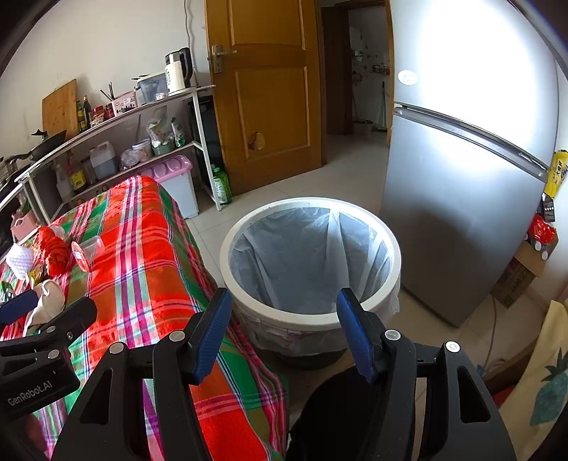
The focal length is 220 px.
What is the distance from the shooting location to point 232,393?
0.126 m

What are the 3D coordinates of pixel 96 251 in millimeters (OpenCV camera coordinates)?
(-258, 18, 222)

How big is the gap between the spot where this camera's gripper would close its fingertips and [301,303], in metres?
0.290

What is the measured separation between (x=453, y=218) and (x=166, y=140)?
1.402 m

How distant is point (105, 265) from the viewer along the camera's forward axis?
0.206m

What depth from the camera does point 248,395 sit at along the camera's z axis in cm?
14.6

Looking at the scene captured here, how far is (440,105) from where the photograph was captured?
1.151 feet

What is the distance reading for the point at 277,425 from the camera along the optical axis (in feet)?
0.514

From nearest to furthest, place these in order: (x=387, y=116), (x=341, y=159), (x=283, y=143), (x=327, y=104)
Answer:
(x=283, y=143)
(x=341, y=159)
(x=327, y=104)
(x=387, y=116)

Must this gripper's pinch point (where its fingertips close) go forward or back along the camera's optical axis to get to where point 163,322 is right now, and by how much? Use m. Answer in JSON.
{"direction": "forward", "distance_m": 0.022}

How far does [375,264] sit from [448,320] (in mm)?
541

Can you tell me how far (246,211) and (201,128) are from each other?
0.528 meters

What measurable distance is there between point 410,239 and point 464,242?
19.3 centimetres

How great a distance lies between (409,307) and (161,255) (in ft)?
2.513

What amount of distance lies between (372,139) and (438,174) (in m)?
2.424

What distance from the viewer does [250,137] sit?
121.7 cm

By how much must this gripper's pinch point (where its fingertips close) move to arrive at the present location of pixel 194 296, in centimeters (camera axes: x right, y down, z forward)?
(-9.0, 2.2, 7.2)

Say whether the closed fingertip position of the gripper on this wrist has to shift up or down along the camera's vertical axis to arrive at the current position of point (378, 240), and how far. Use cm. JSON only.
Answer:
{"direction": "up", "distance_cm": 3.4}

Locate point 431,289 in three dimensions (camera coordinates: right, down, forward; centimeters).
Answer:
(48.9, 16.6, 58.6)

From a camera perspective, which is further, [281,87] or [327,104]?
[327,104]

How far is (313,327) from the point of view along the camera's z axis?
0.191 m

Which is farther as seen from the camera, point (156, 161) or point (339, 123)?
point (339, 123)

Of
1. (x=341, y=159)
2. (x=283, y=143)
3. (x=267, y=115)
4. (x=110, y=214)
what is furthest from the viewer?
(x=341, y=159)

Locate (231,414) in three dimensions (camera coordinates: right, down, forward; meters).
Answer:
(-0.034, 0.118, 0.109)

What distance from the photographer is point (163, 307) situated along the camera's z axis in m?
0.164

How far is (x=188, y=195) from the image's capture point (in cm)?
110.5

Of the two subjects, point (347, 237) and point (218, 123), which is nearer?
point (347, 237)
